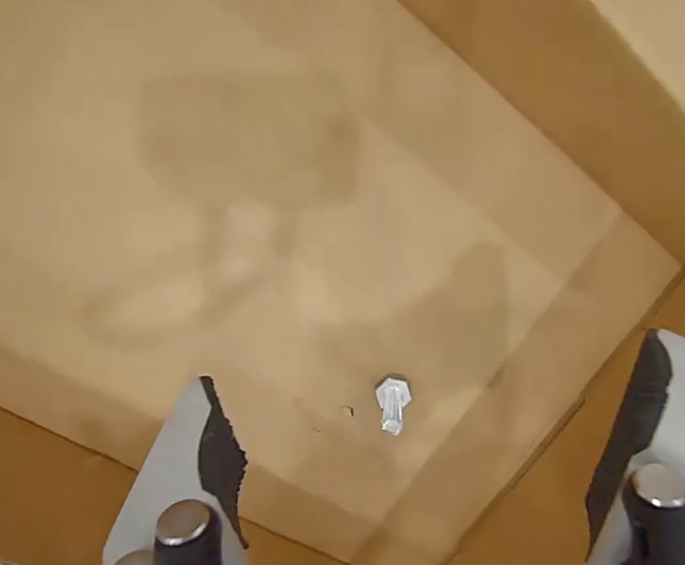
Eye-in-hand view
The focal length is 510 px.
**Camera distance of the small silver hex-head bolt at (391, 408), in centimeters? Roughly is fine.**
Maybe 20 centimeters.

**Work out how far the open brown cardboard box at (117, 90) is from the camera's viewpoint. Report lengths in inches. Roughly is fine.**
It's about 8 inches away.

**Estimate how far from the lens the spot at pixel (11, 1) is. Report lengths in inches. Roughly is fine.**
Its depth is about 7 inches.

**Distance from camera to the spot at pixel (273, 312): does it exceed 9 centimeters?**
yes

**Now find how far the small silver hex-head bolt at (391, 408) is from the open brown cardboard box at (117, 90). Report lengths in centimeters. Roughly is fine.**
Around 14 centimeters, point to point.

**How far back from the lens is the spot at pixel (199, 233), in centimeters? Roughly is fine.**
Roughly 20 centimeters from the viewpoint.

